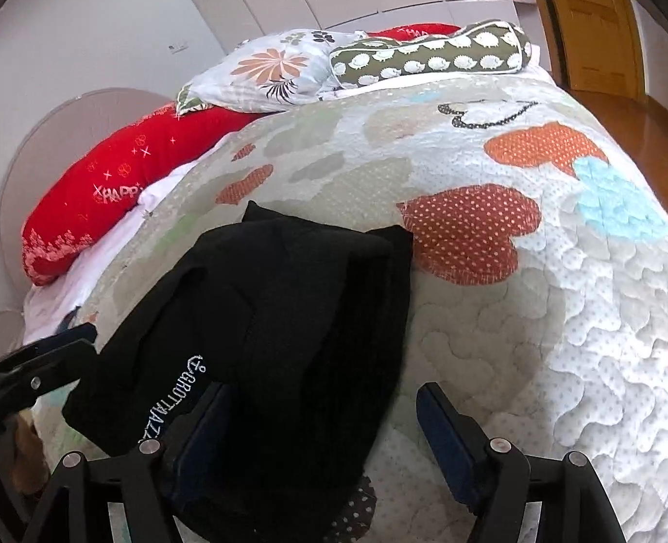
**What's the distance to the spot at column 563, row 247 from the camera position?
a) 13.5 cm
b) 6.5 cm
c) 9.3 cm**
a

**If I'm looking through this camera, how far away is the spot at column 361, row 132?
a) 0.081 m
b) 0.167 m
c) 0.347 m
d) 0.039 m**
c

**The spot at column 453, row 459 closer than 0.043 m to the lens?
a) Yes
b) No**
b

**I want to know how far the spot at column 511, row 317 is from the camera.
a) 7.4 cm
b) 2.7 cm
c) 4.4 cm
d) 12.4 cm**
d

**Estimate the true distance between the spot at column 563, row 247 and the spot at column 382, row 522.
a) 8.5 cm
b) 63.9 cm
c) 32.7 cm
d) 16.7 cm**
d

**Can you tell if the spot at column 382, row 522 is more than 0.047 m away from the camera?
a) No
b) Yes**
b

